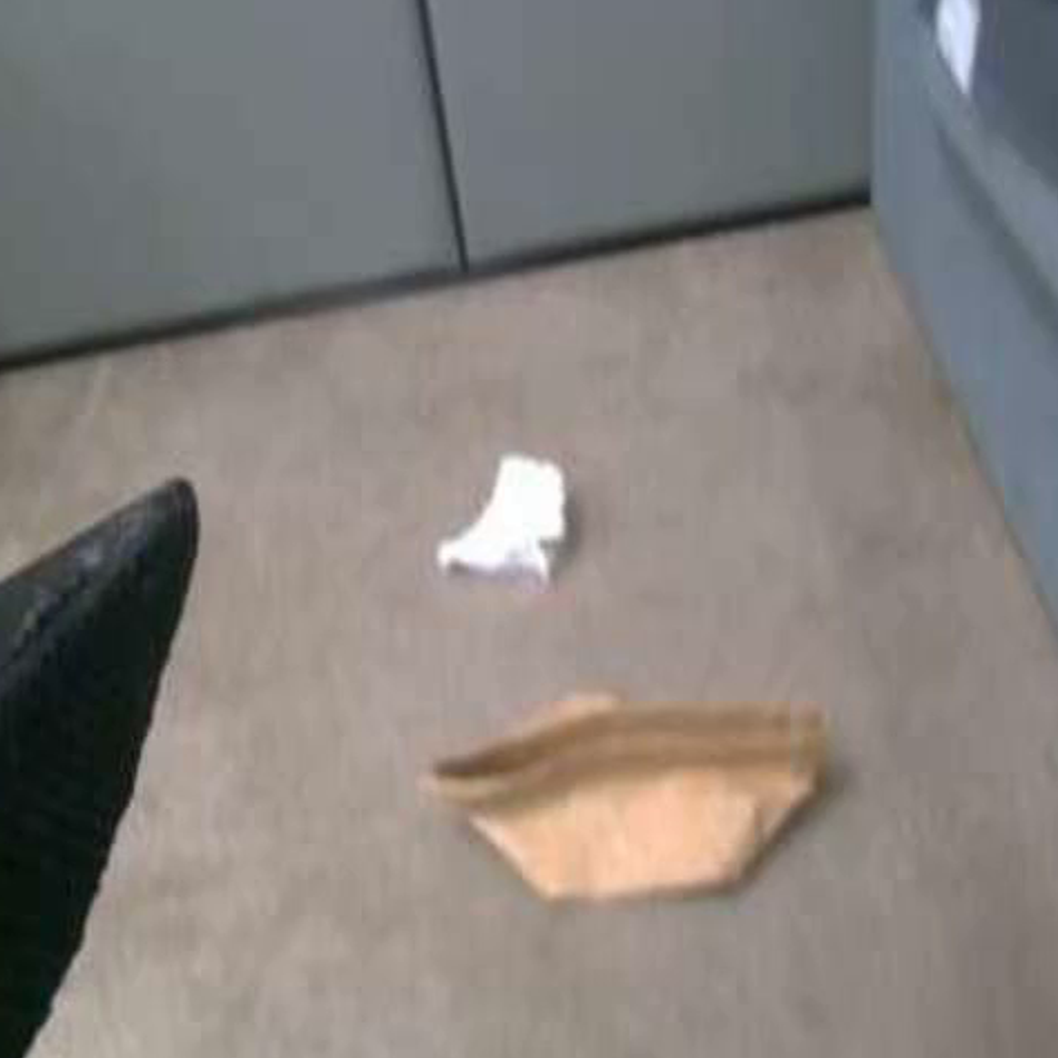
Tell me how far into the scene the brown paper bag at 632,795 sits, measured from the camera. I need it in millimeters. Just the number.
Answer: 619
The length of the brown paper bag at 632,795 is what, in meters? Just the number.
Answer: 0.216
